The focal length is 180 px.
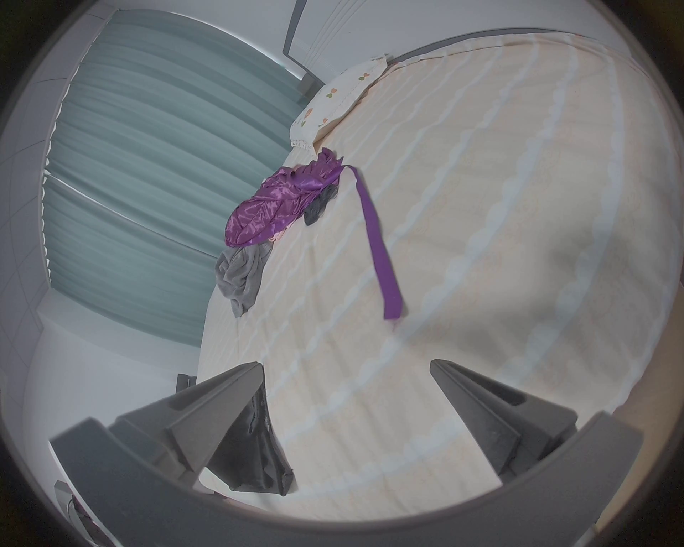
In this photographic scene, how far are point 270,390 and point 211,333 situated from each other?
0.897m

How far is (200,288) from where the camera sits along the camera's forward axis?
1695 mm

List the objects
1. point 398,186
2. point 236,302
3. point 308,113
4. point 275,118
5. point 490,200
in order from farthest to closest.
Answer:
1. point 275,118
2. point 308,113
3. point 236,302
4. point 398,186
5. point 490,200

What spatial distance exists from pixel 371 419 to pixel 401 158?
300mm

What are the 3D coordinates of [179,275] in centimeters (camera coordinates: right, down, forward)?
(-166.5, 1.8, 151.0)

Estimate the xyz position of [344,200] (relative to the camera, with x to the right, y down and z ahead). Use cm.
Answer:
(0.5, -11.8, 28.7)

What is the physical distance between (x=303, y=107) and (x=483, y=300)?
1688 mm

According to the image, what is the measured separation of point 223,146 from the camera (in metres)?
1.072

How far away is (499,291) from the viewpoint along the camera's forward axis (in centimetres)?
10.0

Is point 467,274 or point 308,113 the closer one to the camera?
point 467,274

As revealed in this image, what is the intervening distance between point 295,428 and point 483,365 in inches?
8.81

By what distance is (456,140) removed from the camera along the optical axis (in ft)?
0.526

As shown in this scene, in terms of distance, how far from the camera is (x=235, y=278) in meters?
0.432

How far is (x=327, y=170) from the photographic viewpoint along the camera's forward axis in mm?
354

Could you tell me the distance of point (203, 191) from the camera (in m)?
1.211

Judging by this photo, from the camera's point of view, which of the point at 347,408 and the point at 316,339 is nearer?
the point at 347,408

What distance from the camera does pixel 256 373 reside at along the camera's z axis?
8.2 cm

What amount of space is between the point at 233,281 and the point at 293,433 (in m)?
0.373

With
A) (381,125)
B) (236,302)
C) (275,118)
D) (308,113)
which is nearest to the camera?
(381,125)

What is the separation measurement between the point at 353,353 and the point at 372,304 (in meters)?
0.052

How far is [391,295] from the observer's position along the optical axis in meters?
0.165

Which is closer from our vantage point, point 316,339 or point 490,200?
point 490,200

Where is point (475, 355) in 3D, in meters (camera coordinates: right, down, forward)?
(0.087, 0.053, 0.098)
